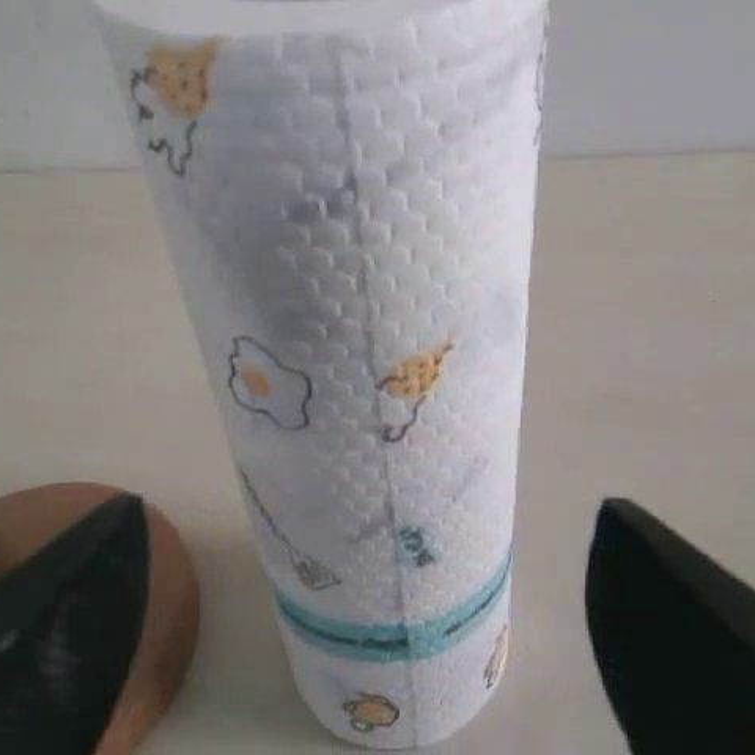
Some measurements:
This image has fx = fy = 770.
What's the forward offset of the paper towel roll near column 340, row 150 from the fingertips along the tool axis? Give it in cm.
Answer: 2.5 centimeters.
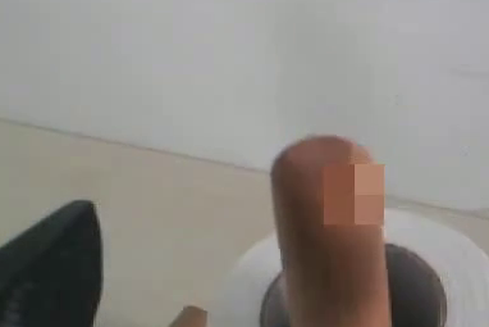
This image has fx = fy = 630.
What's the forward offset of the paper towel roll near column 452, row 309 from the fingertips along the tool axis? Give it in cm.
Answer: 3.6 centimeters.
